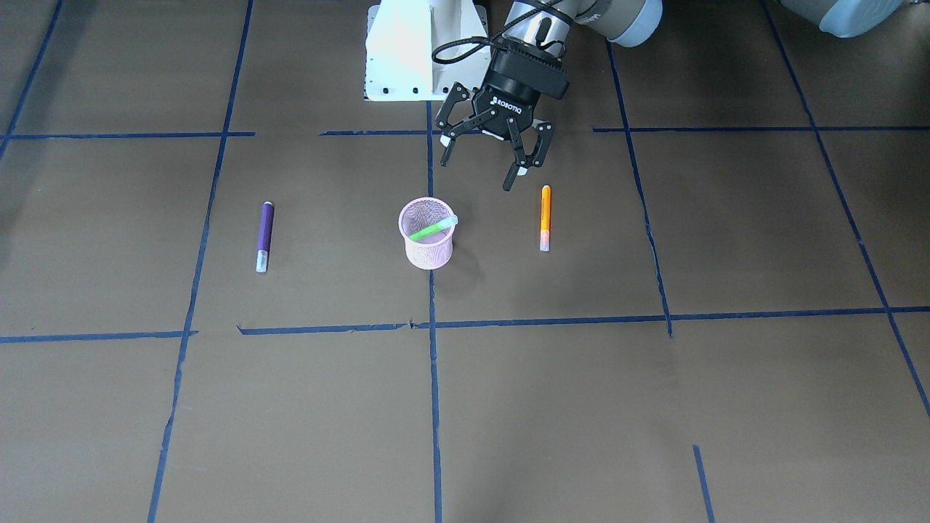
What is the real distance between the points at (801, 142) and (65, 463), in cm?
140.4
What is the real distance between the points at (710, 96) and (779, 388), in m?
0.614
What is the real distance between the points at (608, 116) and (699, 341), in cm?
48.0
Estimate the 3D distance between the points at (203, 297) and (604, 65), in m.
0.920
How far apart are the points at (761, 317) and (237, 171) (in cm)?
98.0
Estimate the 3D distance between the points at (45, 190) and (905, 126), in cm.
170.6
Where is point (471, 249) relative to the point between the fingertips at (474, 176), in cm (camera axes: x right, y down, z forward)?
-0.2, 9.2, 21.7
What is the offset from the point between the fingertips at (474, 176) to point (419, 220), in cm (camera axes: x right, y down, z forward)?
-9.5, 4.0, 21.7
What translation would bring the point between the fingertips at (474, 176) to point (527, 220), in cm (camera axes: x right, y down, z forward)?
10.0, 3.8, 24.7
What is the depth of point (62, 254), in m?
0.852
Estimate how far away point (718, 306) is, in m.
0.871
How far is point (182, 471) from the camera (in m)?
0.728
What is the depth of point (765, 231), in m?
0.933
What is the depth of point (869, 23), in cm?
73.3
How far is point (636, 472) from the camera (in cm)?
75.4
